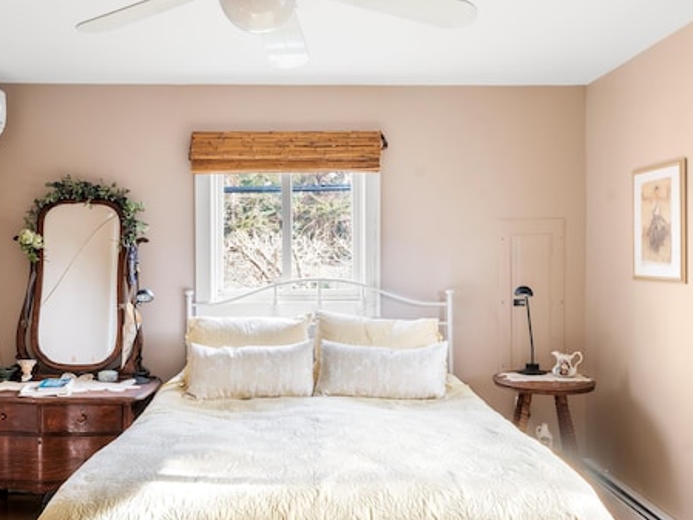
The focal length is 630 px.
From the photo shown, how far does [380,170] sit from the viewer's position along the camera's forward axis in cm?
389

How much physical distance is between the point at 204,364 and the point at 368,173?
1.54 meters

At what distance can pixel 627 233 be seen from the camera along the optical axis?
356cm

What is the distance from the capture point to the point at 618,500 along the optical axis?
346 cm

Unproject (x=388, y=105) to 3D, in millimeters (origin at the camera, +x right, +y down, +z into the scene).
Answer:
(248, -937, 3909)

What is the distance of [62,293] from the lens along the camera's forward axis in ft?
11.8

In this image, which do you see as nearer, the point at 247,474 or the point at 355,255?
the point at 247,474

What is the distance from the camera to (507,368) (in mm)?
3960

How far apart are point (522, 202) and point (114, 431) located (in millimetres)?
2707

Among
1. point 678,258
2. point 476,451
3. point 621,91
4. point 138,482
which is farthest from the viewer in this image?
point 621,91

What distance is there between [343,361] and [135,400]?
109 centimetres

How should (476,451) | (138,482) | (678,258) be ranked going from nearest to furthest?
(138,482), (476,451), (678,258)

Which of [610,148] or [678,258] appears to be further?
[610,148]

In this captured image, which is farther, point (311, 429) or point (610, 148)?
point (610, 148)

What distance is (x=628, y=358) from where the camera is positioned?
3.56 m

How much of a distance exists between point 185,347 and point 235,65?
167 cm

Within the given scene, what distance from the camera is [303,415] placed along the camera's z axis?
2771mm

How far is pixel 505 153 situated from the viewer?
3969mm

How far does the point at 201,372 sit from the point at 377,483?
1.42 metres

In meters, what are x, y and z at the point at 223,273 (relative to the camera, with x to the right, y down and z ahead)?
(-0.77, 0.09, 3.90)

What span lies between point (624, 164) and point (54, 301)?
3.31 m

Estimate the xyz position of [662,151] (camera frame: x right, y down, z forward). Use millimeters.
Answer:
(1535, -523, 3215)

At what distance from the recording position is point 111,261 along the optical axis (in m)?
3.65
